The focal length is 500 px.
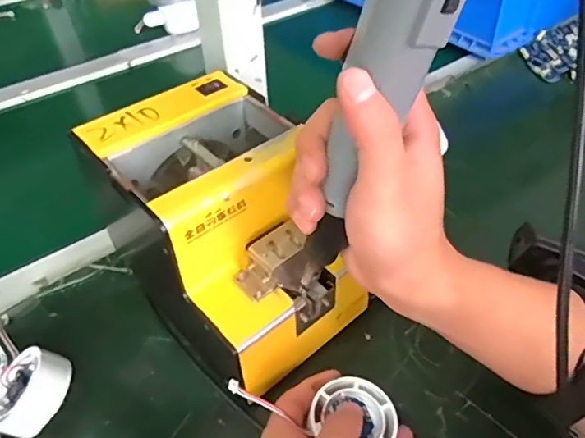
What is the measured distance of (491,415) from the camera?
0.342 metres

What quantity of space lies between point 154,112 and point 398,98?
19.9cm

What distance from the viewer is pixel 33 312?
41.9 centimetres

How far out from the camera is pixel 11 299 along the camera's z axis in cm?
43.4

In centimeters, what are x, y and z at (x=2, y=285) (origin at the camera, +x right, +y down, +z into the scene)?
(-24.5, 5.7, 44.1)

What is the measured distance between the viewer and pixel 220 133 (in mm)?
389

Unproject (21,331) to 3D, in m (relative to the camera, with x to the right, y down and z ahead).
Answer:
(-0.210, 0.088, 0.404)

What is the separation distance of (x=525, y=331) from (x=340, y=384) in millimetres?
125

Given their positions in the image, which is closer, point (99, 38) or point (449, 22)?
point (449, 22)

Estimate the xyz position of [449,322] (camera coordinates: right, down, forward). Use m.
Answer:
(0.084, 0.056, 0.264)

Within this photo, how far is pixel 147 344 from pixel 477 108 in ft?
1.575

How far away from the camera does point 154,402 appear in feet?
1.184

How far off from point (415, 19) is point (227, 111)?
0.694ft

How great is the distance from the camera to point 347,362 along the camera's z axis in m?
0.374

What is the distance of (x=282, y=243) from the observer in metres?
0.326

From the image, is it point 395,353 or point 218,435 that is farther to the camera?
point 395,353

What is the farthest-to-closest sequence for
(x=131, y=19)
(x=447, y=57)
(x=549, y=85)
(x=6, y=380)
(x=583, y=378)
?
(x=131, y=19) > (x=447, y=57) > (x=549, y=85) > (x=6, y=380) > (x=583, y=378)

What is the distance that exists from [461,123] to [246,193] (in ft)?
1.227

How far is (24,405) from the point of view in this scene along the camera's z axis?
33.3cm

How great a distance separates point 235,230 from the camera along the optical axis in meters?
0.344

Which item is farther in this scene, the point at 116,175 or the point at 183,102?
the point at 183,102

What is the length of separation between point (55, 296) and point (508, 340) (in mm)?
356

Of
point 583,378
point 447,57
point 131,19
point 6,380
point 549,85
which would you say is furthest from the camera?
point 131,19
